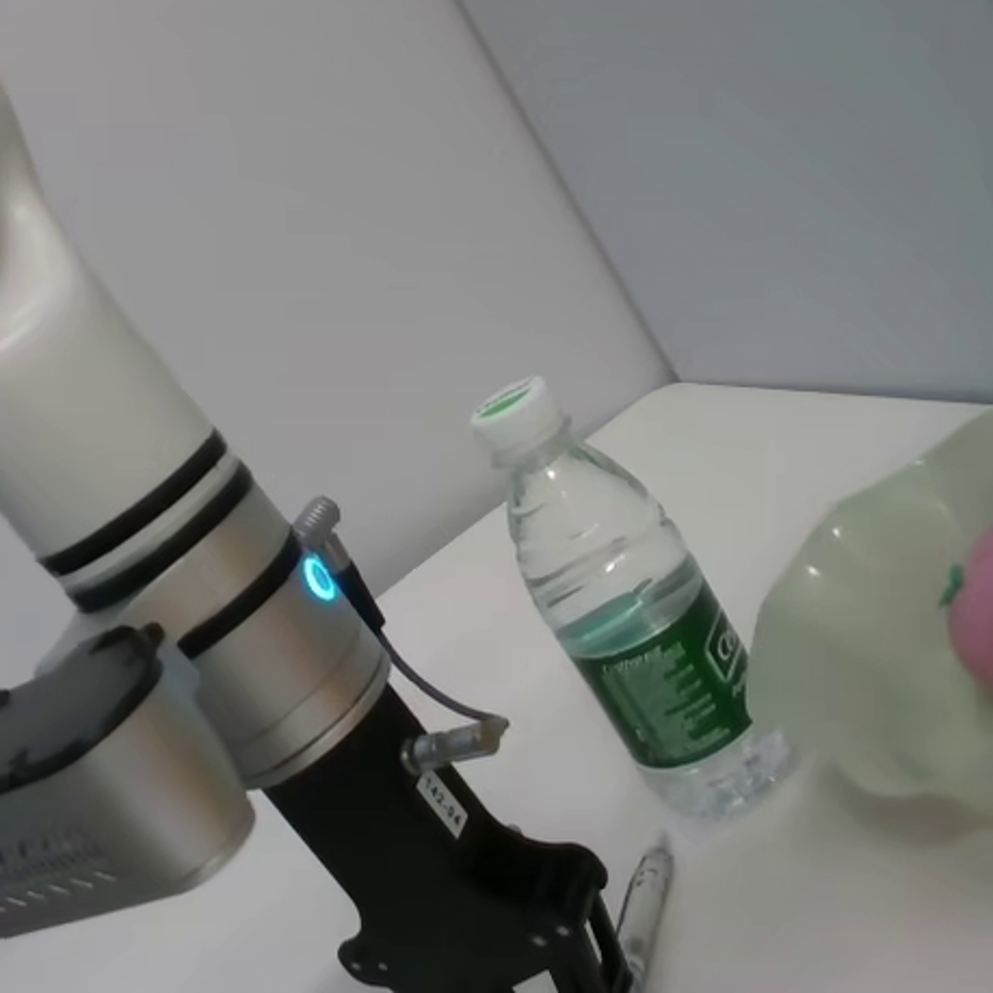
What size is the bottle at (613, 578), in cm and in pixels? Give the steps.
Actual size ≈ 18.1 cm
Edge pixels: (496, 394), (755, 801)
Size in pixels = sqrt((755 - 496)^2 + (801 - 394)^2) = 482 px
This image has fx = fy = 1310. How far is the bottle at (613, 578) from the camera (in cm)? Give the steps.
Depth = focal length * actual size / size in pixels = 1310 * 18.1 / 482 = 49.2 cm
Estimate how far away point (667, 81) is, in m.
0.724
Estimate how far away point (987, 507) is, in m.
0.512
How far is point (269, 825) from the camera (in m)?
0.693
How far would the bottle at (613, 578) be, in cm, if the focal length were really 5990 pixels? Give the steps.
Depth = focal length * actual size / size in pixels = 5990 * 18.1 / 482 = 224.9 cm
